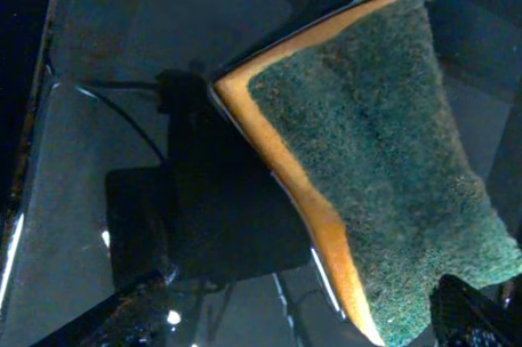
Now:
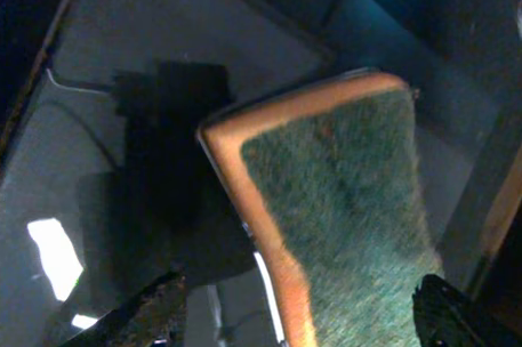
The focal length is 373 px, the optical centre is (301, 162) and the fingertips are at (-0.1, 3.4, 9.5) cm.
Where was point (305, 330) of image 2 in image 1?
[347, 270]
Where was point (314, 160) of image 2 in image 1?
[328, 89]
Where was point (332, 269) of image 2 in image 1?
[365, 203]
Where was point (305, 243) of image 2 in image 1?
[331, 177]
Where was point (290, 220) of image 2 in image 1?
[311, 154]
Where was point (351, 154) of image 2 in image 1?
[367, 78]
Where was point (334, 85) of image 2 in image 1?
[338, 13]
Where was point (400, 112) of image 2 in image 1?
[413, 23]
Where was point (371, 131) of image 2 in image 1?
[385, 50]
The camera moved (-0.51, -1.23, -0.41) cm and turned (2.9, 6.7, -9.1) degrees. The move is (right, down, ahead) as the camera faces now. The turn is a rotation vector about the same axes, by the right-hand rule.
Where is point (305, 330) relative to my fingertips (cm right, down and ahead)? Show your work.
In image 1: (347, 270)
Lens distortion: small
Without the rotation = (347, 270) rotated by (-2.9, -6.7, 9.1) degrees = (284, 293)
Shift in y = 293 - 330 = -37 px
Pixels from centre = 293 - 162 = 131 px
Depth = (focal length * move down - pixels from centre * move ahead) / shift = (373 * (-1.23) - 131 * (-0.41)) / (-37) = (-458.79 - (-53.71)) / (-37) = -405.08 / (-37) = 10.9 cm
Right of the camera = (x - centre x) * depth / focal length = (305 - 301) * 10.9 / 373 = 0.1 cm
Down from the camera = (y - centre y) * depth / focal length = (330 - 162) * 10.9 / 373 = 4.9 cm
Offset = (right, down, depth) - fingertips = (0.1, 4.9, 10.9) - (-0.1, 3.4, 9.5) = (0.2, 1.5, 1.4) cm
Would the fingertips close on that exact spot? no
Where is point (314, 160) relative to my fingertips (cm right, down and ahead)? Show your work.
In image 1: (328, 89)
Lens distortion: small
Without the rotation = (328, 89) rotated by (-2.9, -6.7, 9.1) degrees = (294, 110)
Shift in y = 110 - 160 = -50 px
Pixels from centre = 110 - 162 = -52 px
Depth = (focal length * move down - pixels from centre * move ahead) / shift = (373 * (-1.23) - (-52) * (-0.41)) / (-50) = (-458.79 - 21.32) / (-50) = -480.11 / (-50) = 9.6 cm
Right of the camera = (x - centre x) * depth / focal length = (314 - 301) * 9.6 / 373 = 0.3 cm
Down from the camera = (y - centre y) * depth / focal length = (160 - 162) * 9.6 / 373 = -0.1 cm
Offset = (right, down, depth) - fingertips = (0.3, -0.1, 9.6) - (-0.1, 3.4, 9.5) = (0.4, -3.5, 0.1) cm
Would the fingertips close on that exact spot? no
